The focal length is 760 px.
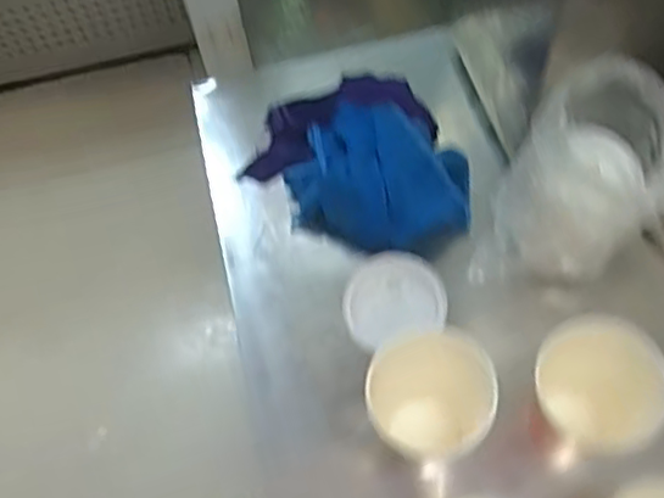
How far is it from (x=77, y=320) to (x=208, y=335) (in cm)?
31.2

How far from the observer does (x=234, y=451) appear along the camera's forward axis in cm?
146.7

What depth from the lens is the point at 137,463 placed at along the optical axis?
1.48 metres

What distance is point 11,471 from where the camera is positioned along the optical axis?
149.7cm

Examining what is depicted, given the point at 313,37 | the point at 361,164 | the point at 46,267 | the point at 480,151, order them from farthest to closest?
the point at 46,267
the point at 313,37
the point at 480,151
the point at 361,164

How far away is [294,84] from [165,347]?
0.99 meters

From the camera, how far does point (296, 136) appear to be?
0.73m

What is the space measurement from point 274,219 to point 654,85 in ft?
1.13

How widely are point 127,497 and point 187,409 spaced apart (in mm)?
198

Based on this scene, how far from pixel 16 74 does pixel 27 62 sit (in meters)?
0.06

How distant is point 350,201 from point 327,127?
0.08 metres

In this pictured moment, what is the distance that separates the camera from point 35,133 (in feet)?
5.91

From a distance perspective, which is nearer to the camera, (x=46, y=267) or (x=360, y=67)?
(x=360, y=67)

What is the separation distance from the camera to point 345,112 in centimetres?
69.5

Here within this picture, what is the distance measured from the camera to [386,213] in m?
0.66

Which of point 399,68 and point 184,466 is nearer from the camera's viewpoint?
point 399,68

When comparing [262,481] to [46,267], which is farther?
[46,267]

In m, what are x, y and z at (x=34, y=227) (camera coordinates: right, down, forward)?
(-0.679, -0.050, 1.752)

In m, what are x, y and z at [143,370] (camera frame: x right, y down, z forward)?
(-0.398, 0.257, 1.609)

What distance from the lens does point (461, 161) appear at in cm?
68.9

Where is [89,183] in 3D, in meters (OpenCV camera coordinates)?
(-0.565, -0.153, 1.782)

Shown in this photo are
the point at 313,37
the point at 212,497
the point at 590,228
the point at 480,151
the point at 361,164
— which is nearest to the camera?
the point at 590,228

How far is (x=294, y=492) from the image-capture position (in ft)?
4.63
